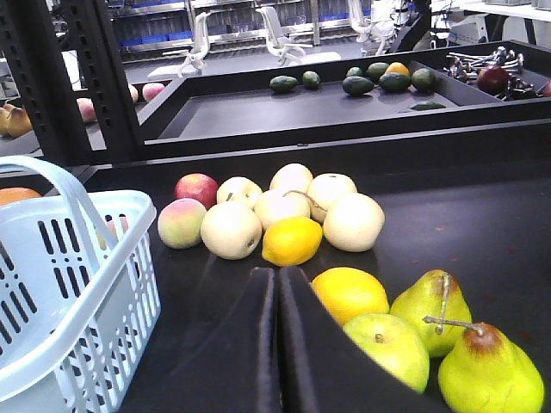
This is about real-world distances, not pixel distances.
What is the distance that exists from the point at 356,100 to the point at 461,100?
29.9 cm

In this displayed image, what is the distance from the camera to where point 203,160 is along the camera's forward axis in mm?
811

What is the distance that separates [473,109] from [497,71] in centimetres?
37.4

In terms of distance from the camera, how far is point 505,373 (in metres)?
0.324

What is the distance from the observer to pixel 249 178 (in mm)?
825

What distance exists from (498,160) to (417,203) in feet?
0.719

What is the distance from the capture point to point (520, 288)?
49.3 cm

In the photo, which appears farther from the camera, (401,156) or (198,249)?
(401,156)

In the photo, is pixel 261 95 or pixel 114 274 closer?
pixel 114 274

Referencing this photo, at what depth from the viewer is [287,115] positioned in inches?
48.43

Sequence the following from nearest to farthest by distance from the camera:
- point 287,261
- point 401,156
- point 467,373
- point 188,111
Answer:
point 467,373, point 287,261, point 401,156, point 188,111

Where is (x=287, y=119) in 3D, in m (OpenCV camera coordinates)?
(0.042, -0.210, 1.204)

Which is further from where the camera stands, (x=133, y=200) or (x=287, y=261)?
(x=287, y=261)

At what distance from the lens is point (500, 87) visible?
1.135 m

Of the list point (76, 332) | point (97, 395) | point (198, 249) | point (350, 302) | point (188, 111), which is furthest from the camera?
point (188, 111)

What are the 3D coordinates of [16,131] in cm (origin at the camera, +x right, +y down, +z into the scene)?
(-80.0, -19.5, 135.0)

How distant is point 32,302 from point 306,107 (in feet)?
3.075

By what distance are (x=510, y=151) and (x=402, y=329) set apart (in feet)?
1.836

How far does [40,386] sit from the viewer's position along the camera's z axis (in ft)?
0.946

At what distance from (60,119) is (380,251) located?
0.667 metres

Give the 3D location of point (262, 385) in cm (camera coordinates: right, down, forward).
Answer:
(-0.2, 2.9, 6.5)

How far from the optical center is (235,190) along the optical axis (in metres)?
0.677

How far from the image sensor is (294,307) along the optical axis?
0.093 m
